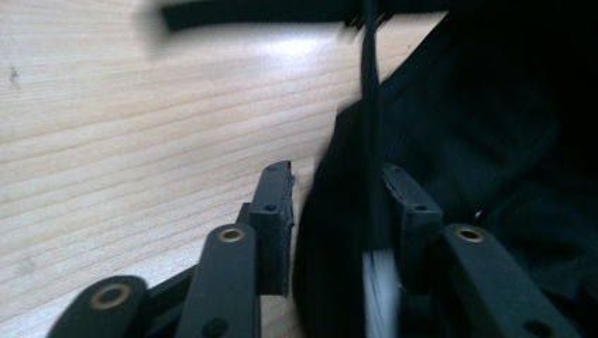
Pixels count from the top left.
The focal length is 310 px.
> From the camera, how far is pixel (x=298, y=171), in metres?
About 0.157 m
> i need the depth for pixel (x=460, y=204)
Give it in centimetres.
About 16.3 cm
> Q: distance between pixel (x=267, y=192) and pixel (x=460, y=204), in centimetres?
About 12.3 cm
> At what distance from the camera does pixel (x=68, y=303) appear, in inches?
About 4.2 in
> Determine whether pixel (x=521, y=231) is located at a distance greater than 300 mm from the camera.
No
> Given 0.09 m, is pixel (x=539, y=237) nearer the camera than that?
No
